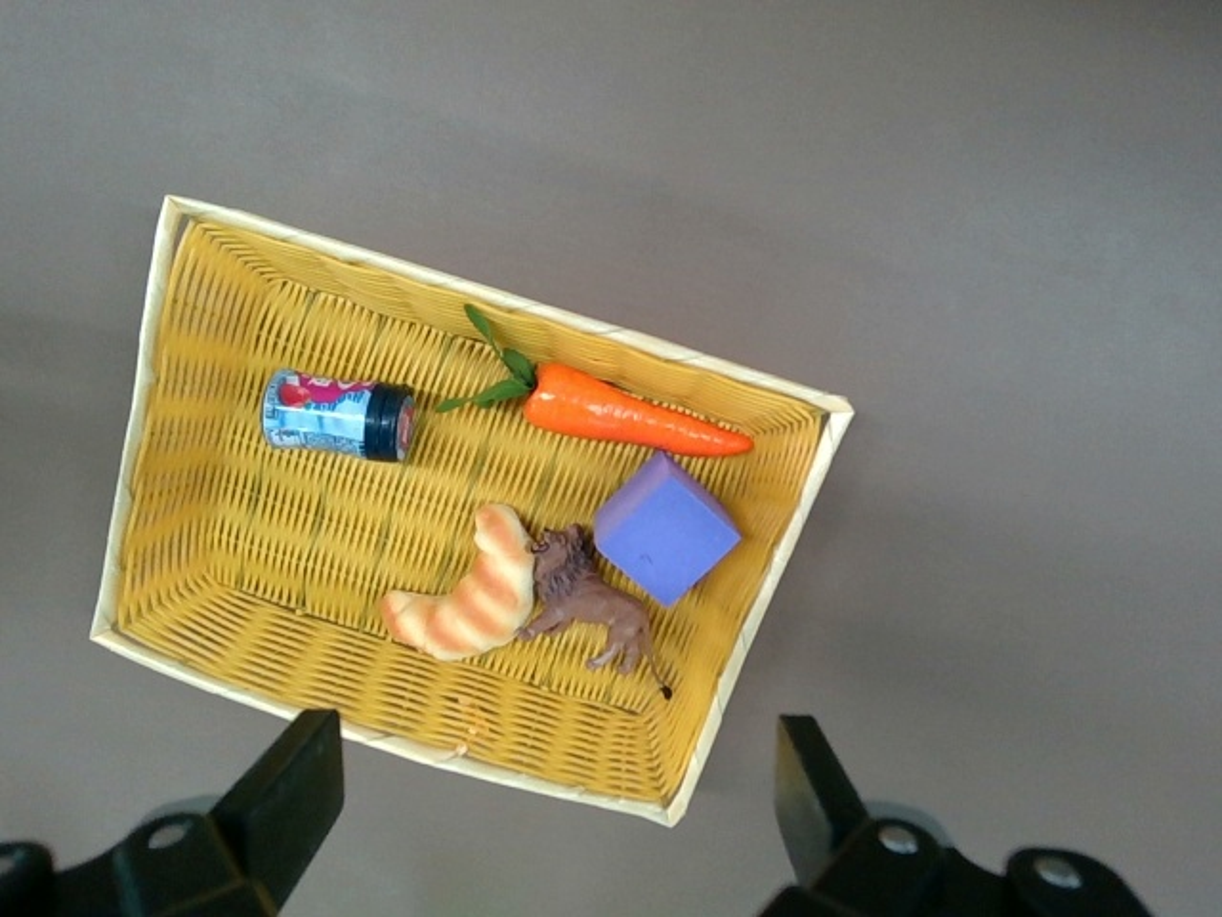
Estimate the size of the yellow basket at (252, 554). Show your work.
Actual size ≈ 37.7 cm
Edges: (130, 425), (760, 618)
Size in the image = sqrt((760 - 130)^2 + (618 - 425)^2) = 659 px
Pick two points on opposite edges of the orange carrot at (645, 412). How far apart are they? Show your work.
Actual size ≈ 15.1 cm
Edges: (512, 375), (751, 443)
Size in the image = sqrt((751 - 512)^2 + (443 - 375)^2) = 248 px
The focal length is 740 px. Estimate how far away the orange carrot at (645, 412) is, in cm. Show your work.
Distance = focal length * actual size / size in the image = 740 * 15.1 / 248 = 45.1 cm
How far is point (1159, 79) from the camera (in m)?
0.43
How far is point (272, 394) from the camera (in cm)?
42.4
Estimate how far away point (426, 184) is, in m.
0.45
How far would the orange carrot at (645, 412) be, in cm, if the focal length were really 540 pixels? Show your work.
Distance = focal length * actual size / size in the image = 540 * 15.1 / 248 = 32.9 cm
